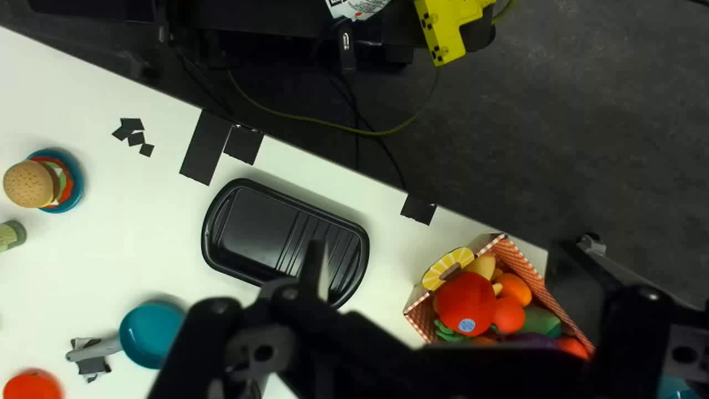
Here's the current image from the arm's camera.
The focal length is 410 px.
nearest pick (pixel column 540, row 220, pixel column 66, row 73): Pixel column 66, row 73.
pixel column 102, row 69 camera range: 0.605m.
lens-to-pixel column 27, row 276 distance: 0.664m.
